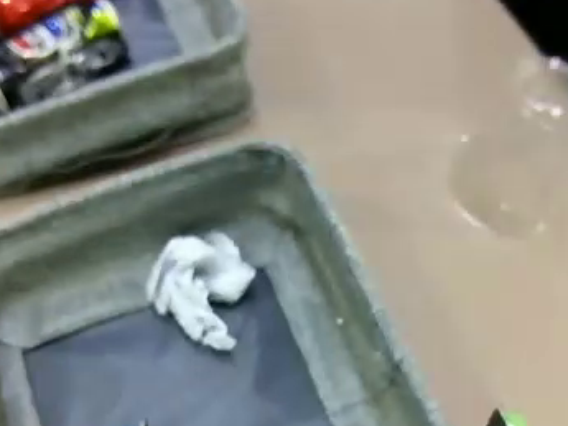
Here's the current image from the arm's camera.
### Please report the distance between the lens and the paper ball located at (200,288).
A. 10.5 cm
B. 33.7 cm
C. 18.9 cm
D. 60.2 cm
B.

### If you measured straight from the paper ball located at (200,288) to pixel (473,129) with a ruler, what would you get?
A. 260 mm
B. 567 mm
A.

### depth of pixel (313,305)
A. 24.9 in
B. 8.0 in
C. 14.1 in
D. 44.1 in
C.

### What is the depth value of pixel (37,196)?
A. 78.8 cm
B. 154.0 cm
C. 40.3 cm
C.

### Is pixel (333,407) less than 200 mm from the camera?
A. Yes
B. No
B.

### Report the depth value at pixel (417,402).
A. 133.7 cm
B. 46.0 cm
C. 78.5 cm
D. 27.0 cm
D.

